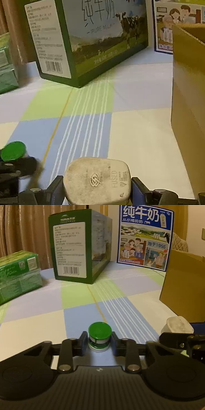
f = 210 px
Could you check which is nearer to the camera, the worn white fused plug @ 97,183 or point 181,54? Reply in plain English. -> The closer one is the worn white fused plug @ 97,183.
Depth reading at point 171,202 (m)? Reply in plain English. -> 0.078m.
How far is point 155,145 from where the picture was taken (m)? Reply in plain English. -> Roughly 0.230m from the viewpoint.
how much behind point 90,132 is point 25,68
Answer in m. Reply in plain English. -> Depth difference is 0.249m.
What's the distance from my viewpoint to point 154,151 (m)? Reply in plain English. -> That's 0.221m.
